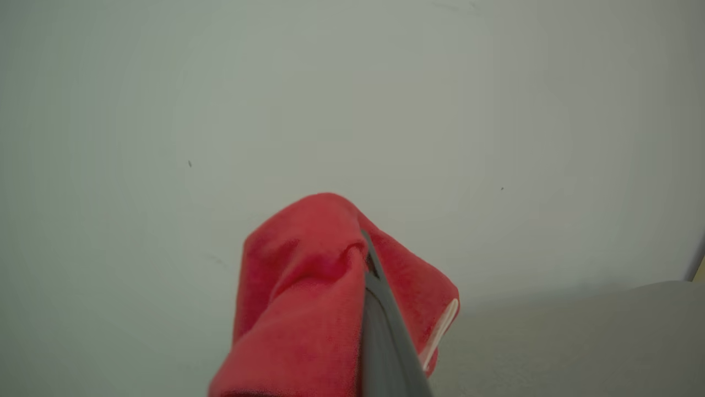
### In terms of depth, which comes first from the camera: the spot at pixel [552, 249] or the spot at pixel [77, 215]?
the spot at pixel [77, 215]

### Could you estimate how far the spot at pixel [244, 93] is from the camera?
approximately 38.0 cm

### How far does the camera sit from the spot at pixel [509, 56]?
approximately 42.3 cm

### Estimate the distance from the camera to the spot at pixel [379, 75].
approximately 40.2 cm

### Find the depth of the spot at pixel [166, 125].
approximately 37.4 cm

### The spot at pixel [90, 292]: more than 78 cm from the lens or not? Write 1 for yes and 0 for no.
0

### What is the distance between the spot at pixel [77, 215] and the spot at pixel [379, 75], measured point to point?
approximately 48.8 cm

